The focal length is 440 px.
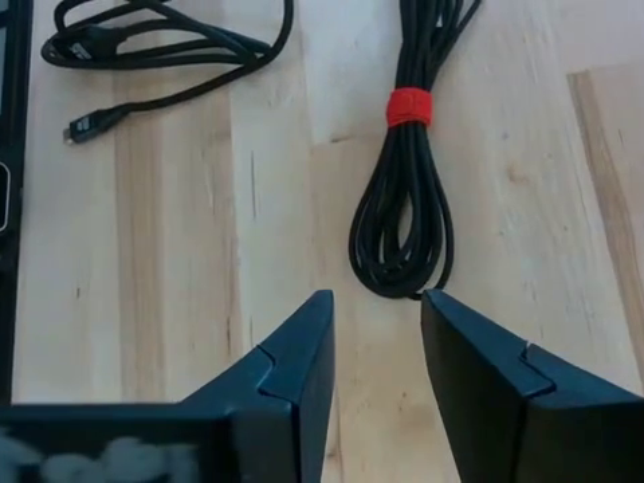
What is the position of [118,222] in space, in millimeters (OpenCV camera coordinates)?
(-115, -11, 255)

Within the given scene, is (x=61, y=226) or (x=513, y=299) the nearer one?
(x=513, y=299)

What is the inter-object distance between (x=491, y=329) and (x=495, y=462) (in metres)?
0.023

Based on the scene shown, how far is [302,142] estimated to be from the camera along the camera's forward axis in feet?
0.770

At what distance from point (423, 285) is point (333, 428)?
0.079 m

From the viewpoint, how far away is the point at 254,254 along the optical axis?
23.0 cm

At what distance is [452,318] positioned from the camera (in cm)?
8.6

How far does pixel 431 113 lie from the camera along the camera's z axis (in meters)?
0.208

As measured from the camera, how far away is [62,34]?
0.268 metres

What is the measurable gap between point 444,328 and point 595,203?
0.490 feet

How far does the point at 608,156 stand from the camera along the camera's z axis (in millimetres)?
193

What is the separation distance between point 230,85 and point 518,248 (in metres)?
0.180

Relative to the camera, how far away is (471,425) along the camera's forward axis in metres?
0.075

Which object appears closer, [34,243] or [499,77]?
[499,77]

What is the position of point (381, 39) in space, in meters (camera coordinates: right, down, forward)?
(0.033, -0.110, 0.234)

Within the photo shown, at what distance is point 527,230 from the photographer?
0.197 meters

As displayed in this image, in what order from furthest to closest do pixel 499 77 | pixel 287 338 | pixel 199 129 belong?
pixel 199 129 → pixel 499 77 → pixel 287 338

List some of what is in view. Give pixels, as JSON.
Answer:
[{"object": "red tie", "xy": [409, 106]}]
